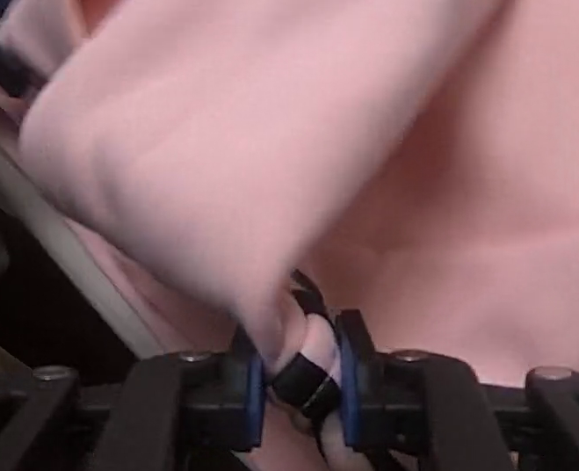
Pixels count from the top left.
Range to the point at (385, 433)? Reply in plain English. That's 102 mm.
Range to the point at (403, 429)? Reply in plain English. That's 101 mm.
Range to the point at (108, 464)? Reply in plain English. That's 71 mm.
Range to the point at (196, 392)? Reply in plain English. That's 104 mm.
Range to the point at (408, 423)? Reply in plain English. That's 100 mm.
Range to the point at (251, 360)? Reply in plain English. That's 115 mm.
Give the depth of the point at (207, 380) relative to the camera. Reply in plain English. 108 mm or so.
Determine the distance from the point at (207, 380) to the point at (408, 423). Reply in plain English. I get 34 mm.
